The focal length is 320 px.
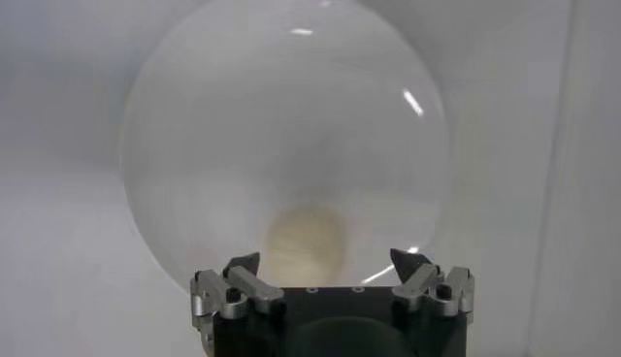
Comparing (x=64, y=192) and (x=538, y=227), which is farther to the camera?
(x=538, y=227)

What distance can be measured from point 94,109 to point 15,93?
0.189 ft

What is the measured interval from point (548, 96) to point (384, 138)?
23.0 cm

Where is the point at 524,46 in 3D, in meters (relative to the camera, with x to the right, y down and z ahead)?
(0.250, -0.163, 0.374)

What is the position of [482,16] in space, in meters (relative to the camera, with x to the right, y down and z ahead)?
(0.192, -0.189, 0.358)

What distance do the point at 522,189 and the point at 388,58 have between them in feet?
0.79

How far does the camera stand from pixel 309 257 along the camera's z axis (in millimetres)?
328

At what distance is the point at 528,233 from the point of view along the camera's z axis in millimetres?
407

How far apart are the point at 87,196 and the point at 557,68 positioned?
1.746 feet

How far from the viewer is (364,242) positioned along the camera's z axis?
13.39 inches

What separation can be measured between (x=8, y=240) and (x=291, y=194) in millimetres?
243

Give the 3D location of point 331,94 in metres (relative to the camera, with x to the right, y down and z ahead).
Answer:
(0.018, -0.089, 0.318)

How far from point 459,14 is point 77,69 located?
0.38 m

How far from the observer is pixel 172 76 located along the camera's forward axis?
27.3 cm

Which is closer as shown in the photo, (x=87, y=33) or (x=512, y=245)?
(x=87, y=33)

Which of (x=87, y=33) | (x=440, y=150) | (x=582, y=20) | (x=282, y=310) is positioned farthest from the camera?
(x=582, y=20)

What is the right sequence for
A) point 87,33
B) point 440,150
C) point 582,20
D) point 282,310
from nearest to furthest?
point 282,310, point 87,33, point 440,150, point 582,20

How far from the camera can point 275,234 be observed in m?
0.32

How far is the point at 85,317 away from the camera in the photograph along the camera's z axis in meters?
0.28

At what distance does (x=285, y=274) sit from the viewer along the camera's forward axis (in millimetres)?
324

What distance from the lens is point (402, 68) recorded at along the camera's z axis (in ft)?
1.05

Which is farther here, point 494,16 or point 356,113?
point 494,16

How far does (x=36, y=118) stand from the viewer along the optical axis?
263 millimetres
